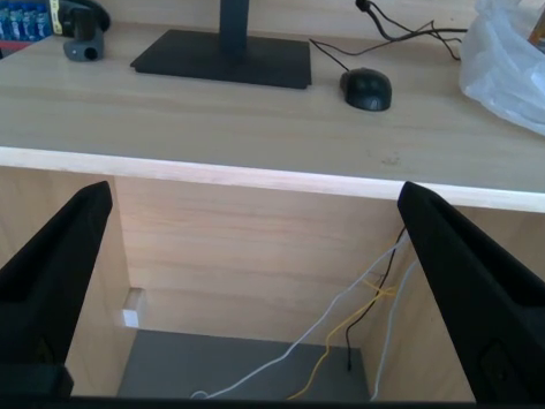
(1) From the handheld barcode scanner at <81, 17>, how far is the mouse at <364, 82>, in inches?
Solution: about 15.1 in
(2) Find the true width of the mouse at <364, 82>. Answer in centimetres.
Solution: about 5.3 cm
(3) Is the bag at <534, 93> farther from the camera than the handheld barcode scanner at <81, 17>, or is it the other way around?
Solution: the handheld barcode scanner
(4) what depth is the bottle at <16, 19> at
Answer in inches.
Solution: about 59.7 in
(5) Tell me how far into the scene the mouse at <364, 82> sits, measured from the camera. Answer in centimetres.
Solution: about 40.9 cm
